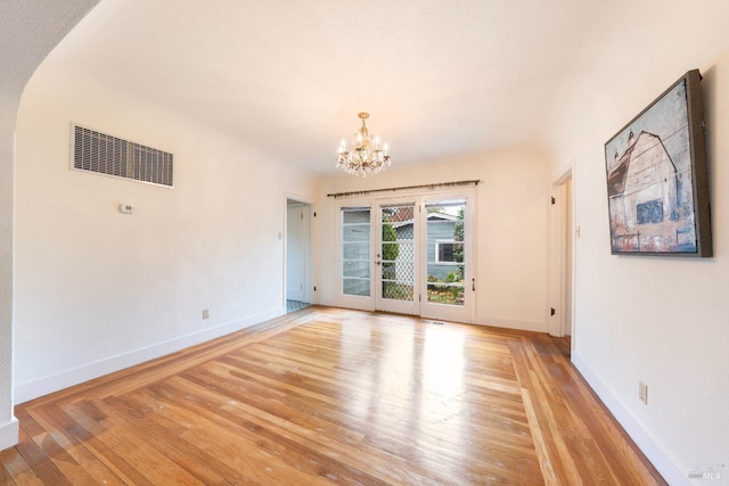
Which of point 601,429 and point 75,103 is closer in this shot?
point 601,429

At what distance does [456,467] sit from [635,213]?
1.77 m

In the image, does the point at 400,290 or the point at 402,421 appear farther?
the point at 400,290

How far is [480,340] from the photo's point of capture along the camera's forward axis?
11.1 ft

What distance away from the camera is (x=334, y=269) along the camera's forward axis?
5.22 metres

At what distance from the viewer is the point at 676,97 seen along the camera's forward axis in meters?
1.25

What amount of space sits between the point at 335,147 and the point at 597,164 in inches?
113

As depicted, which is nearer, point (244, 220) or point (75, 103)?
point (75, 103)

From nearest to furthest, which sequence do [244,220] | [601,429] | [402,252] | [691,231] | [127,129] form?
[691,231] < [601,429] < [127,129] < [244,220] < [402,252]

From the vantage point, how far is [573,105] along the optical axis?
2.41m

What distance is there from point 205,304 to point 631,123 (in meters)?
4.19

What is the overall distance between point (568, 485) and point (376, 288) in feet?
12.0

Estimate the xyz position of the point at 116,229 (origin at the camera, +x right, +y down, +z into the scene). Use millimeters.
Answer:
(-2310, -127, 2525)

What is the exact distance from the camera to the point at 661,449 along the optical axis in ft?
4.62

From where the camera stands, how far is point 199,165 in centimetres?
324

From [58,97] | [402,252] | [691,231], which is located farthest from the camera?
[402,252]

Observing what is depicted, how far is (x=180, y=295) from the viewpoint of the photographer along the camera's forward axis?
3049 millimetres

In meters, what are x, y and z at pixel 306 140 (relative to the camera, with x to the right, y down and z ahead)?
(-0.76, -1.35, 3.57)

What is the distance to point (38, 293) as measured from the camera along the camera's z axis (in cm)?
208

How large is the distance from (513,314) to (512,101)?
280cm

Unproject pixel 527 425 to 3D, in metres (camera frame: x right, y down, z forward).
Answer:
(1.07, 1.19, 1.77)

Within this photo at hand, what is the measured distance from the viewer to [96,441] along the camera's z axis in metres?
1.62

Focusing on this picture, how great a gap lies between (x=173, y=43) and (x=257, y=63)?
1.77 ft
